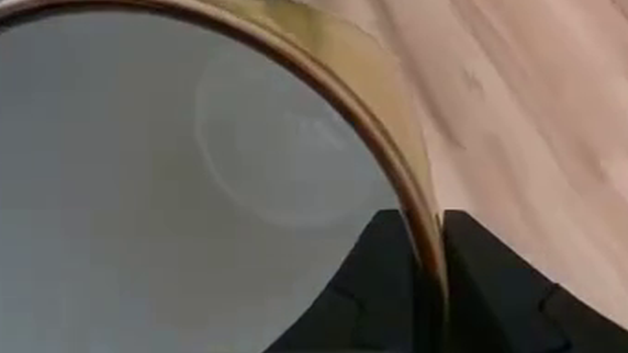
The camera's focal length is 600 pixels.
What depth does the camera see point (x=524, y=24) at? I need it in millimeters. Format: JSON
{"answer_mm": 497}
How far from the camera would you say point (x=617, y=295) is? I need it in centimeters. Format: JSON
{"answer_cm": 41}
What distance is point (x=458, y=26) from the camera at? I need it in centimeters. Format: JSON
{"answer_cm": 52}
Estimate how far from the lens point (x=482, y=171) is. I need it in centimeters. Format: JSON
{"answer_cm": 47}
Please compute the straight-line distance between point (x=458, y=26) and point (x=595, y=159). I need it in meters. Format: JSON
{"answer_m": 0.17}
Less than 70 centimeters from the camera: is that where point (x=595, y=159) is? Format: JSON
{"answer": true}
